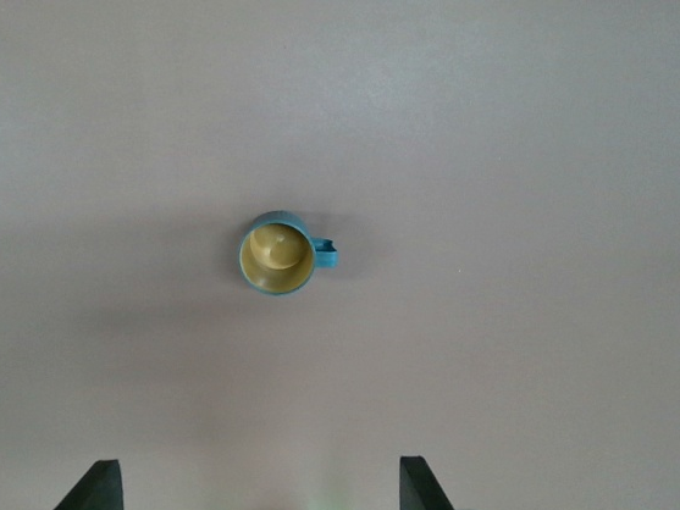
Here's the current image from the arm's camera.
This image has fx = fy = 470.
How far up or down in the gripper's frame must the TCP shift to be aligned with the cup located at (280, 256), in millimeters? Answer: Up: 57 mm.
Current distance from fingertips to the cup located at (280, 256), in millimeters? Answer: 437 mm.
